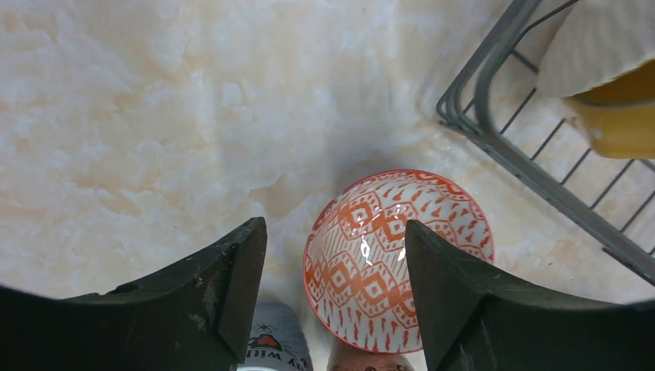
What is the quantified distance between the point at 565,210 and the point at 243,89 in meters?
0.264

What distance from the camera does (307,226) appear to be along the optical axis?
0.251 m

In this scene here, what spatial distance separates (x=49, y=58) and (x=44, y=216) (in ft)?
0.360

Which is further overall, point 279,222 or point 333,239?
point 279,222

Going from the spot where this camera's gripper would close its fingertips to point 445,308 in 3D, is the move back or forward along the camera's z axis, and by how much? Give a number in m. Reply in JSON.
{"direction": "back", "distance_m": 0.054}

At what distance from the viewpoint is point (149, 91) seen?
0.747 feet

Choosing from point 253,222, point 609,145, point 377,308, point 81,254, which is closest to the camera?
point 253,222

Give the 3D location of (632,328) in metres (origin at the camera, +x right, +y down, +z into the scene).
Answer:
(0.036, 0.017, 0.039)

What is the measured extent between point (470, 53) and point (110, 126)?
259 mm

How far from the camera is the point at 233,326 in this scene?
0.338 feet

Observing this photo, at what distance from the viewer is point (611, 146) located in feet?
0.556

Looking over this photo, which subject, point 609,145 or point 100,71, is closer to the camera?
point 609,145

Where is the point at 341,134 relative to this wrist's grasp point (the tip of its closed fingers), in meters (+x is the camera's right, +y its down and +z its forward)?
(0.006, -0.056, 0.092)

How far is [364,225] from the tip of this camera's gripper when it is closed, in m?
0.074

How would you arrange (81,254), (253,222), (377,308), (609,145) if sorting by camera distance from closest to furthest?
(253,222) → (609,145) → (377,308) → (81,254)

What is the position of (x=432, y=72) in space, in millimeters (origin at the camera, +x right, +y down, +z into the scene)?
(71, -81, 239)

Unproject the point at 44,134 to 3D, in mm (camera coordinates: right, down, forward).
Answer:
(-199, -35, 227)

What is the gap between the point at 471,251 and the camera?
0.206 metres

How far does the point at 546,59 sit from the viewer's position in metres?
0.206

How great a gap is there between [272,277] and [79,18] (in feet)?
0.720

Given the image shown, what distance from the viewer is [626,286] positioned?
0.278 metres

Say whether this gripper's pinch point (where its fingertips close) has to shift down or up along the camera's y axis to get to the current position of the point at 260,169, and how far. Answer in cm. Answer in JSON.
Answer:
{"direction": "up", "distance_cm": 3.1}

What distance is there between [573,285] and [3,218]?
44.0cm

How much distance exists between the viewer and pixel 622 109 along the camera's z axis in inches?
6.25

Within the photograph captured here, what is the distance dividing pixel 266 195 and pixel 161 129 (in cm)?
8.5

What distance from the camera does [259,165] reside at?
24.1 centimetres
